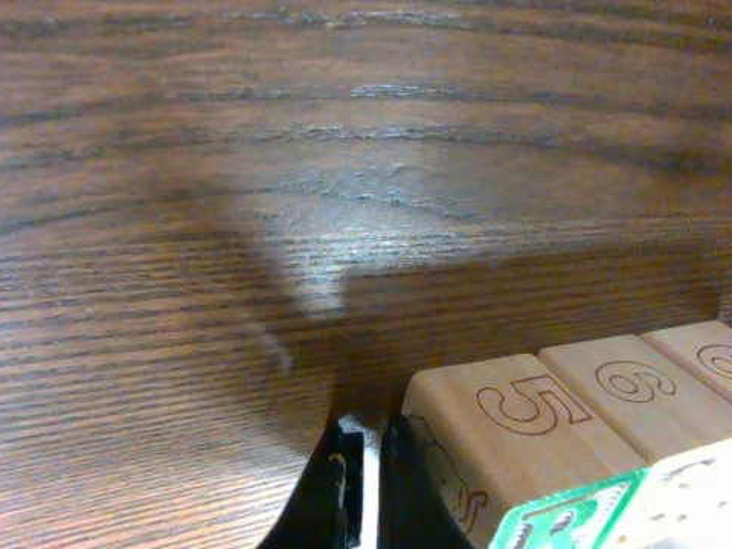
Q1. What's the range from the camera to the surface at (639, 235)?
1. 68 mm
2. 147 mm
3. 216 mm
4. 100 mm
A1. 4

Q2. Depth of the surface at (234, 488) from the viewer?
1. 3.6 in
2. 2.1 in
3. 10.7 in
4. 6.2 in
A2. 1

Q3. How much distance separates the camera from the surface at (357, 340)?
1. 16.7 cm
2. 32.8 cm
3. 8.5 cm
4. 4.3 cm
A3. 3

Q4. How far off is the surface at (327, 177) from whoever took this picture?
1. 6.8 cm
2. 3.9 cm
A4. 1

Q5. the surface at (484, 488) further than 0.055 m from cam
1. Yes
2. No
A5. 1

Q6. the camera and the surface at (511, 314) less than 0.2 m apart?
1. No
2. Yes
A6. 2

